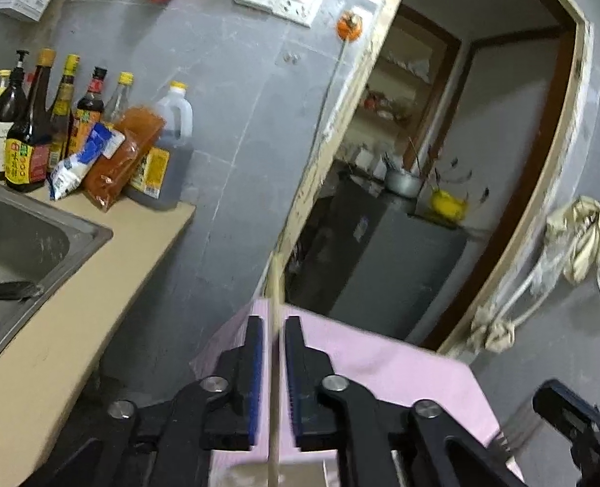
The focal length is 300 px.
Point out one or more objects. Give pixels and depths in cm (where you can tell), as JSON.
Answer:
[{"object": "steel sink", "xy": [81, 229], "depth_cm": 38.2}, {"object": "thin wooden chopstick", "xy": [274, 397]}, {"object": "fork", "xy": [512, 431]}, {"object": "beige counter", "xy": [32, 377], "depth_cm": 16.7}]

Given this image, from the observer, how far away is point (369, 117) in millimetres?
1900

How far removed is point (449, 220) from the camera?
1290mm

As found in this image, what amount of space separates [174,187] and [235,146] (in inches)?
6.10

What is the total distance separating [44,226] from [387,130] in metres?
2.031

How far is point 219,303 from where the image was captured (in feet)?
2.513

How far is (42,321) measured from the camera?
22.0 cm

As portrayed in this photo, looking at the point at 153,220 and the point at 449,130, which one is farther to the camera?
the point at 449,130

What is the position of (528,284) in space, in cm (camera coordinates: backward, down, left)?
(-69.1, 11.4, -67.0)

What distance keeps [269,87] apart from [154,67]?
25.6cm

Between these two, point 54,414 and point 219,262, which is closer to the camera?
point 54,414

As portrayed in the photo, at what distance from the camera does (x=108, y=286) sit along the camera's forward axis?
319 millimetres

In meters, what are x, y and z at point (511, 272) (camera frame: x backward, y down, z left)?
(-0.824, 0.091, -0.703)

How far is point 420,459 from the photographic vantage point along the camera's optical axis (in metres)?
0.057

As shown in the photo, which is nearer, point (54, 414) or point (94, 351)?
point (54, 414)

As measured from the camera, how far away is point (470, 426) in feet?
1.189

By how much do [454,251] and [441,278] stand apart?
0.141 m

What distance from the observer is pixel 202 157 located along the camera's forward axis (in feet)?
2.007
